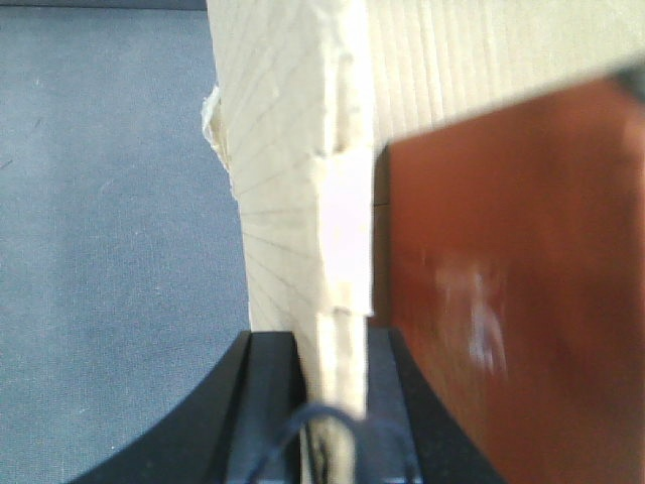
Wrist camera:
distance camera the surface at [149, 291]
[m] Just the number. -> 0.505
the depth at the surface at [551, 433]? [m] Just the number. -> 0.127
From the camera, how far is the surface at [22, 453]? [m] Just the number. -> 0.407
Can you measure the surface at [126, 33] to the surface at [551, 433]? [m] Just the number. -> 0.640
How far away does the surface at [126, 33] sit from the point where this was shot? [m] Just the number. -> 0.622
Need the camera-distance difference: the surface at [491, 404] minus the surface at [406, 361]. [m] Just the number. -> 0.059
